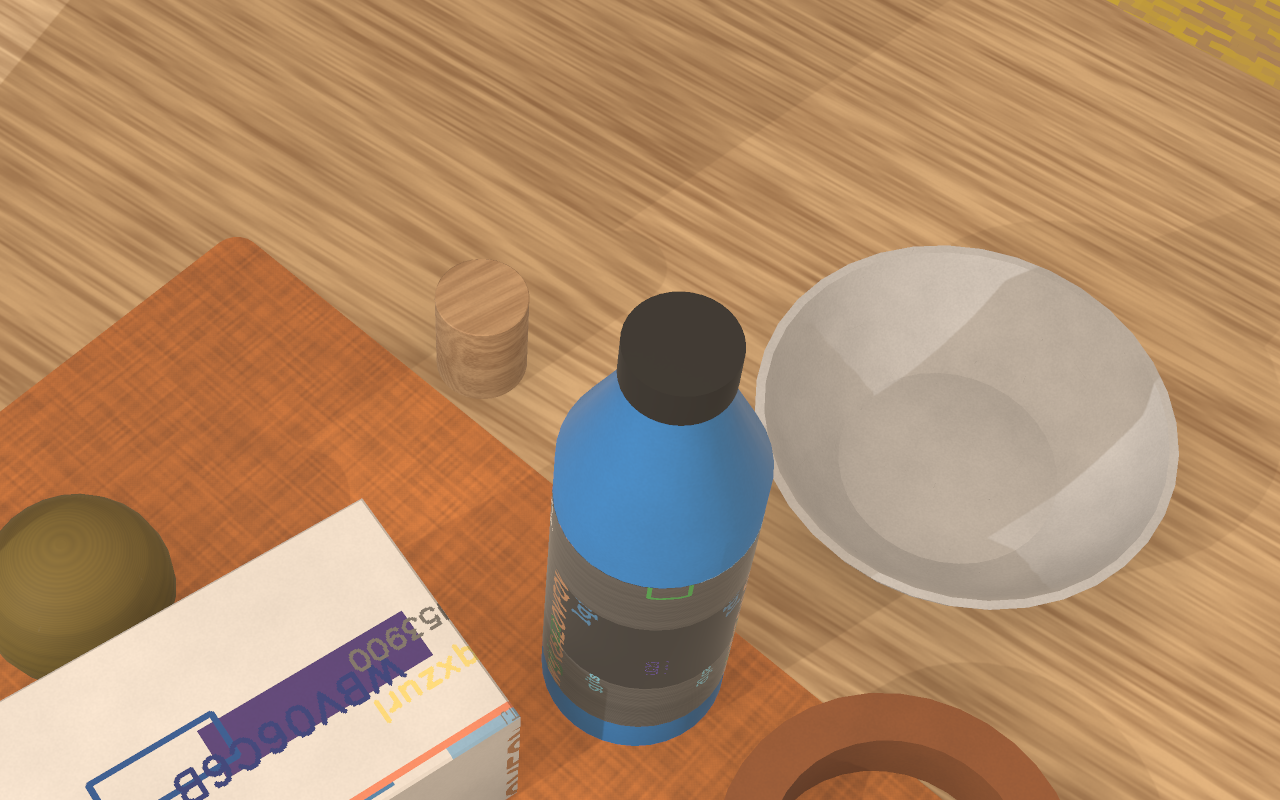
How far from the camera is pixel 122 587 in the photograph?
566 mm

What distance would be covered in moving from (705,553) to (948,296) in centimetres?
21.0

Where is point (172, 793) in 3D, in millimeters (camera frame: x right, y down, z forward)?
(-124, 104, 525)

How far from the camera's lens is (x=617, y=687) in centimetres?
56.9

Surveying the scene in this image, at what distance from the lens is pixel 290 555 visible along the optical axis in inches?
22.24

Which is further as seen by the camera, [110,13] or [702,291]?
[110,13]

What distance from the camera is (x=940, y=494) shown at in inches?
25.75

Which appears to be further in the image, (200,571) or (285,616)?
(200,571)

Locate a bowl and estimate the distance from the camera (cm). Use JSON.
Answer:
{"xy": [967, 427], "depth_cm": 66.9}

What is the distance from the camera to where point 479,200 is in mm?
711

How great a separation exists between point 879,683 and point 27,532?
261mm

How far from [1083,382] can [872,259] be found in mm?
82

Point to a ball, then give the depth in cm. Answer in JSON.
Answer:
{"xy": [77, 579], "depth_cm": 56.0}

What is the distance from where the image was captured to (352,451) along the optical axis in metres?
0.651

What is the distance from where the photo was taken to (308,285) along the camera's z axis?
686mm

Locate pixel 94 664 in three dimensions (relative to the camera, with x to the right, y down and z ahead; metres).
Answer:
(-0.149, 0.072, 0.543)

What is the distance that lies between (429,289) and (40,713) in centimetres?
21.6

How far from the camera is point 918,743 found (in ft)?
1.917
